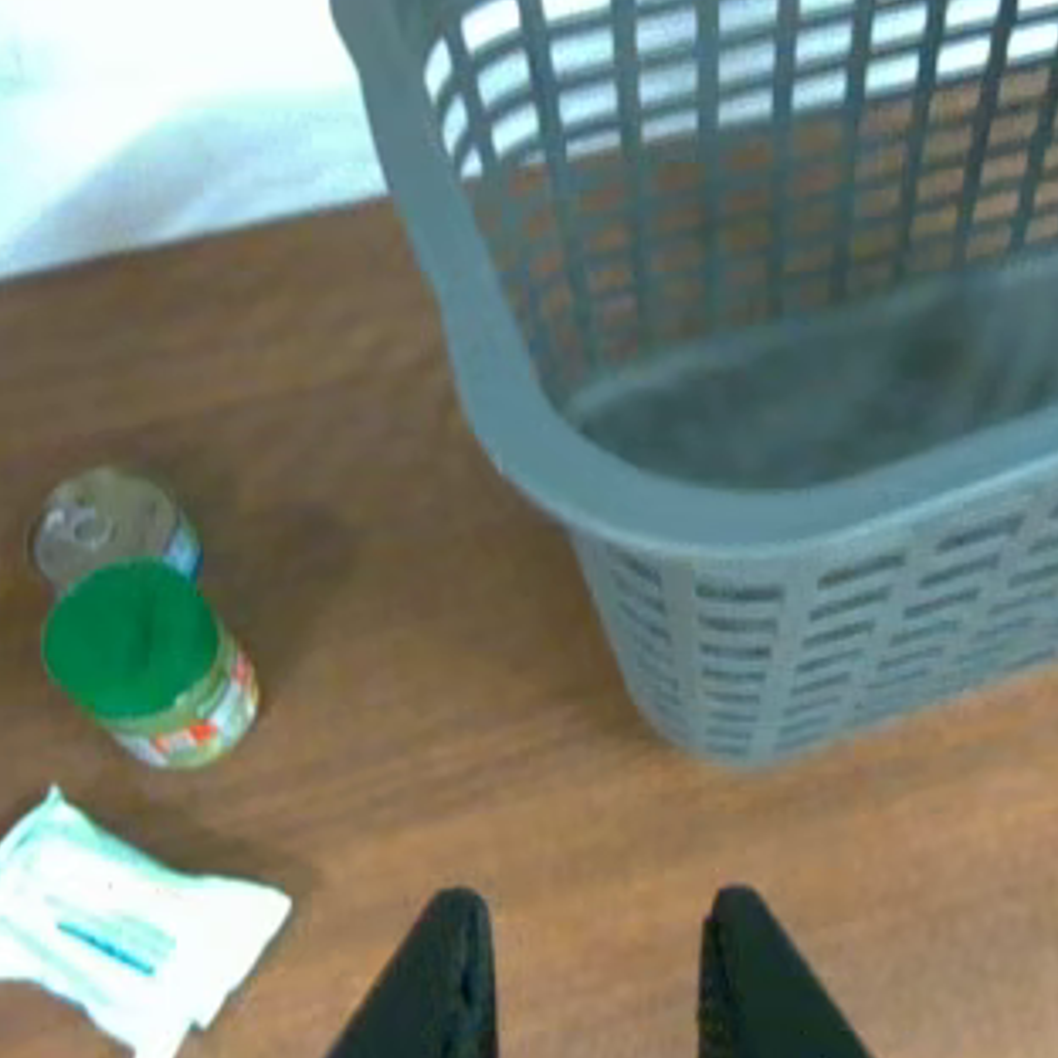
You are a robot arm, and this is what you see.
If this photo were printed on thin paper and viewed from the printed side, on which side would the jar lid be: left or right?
Left.
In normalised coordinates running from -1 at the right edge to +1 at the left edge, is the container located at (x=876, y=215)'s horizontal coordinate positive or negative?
Negative.
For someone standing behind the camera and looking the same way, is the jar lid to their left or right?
Left.
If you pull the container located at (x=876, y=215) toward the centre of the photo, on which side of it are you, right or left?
Left.
